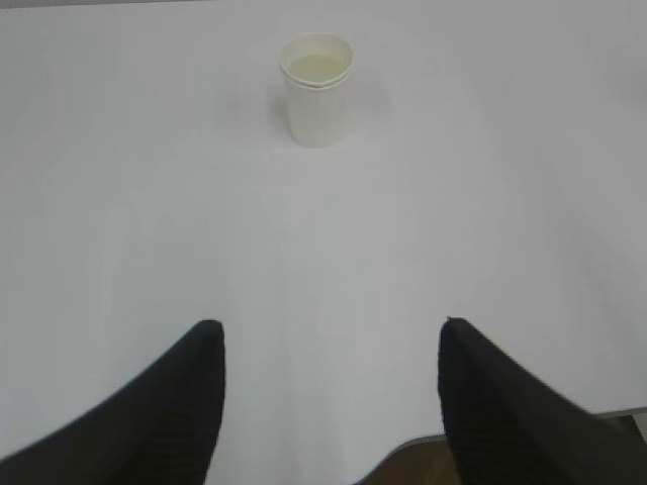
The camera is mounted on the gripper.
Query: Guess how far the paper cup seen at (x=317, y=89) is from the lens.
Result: Approximately 425 mm.
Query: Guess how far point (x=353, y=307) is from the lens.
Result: Approximately 390 mm.
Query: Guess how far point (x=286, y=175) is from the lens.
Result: Approximately 472 mm.
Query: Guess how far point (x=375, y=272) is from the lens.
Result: Approximately 409 mm.
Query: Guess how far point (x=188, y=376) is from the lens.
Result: Approximately 93 mm.
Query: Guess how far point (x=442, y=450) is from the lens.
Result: Approximately 333 mm.
